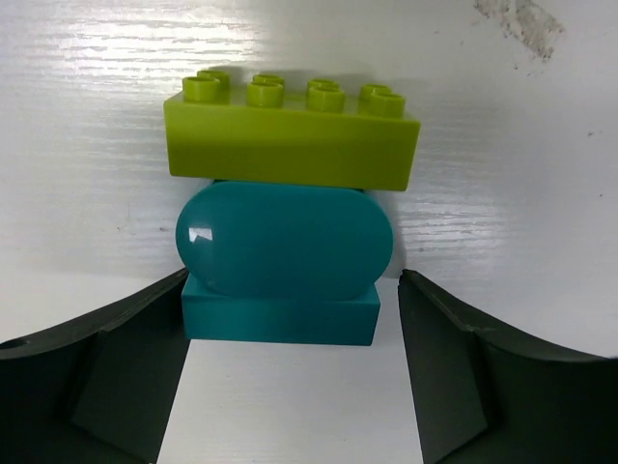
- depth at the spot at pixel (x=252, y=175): 10.3 cm
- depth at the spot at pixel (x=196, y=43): 11.2 cm
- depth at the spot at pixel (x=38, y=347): 7.1 cm
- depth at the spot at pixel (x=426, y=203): 13.9 cm
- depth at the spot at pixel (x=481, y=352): 7.4 cm
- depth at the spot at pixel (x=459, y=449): 8.4 cm
